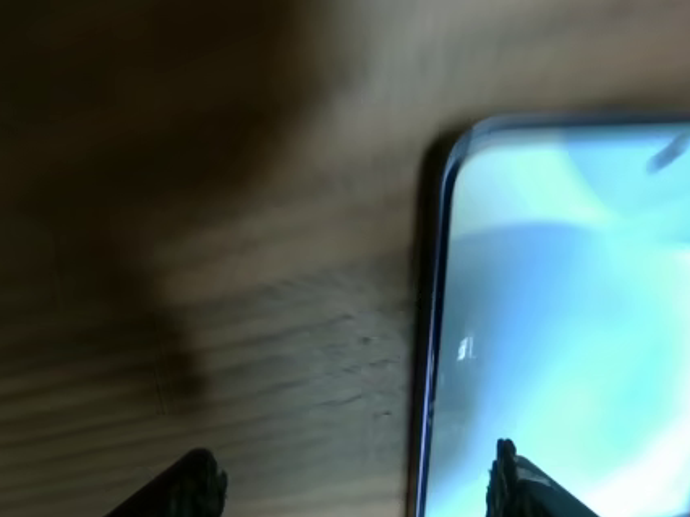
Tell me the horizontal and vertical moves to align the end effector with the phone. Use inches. 1.9 inches to the right, 1.6 inches up
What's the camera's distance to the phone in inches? Approx. 3.7 inches
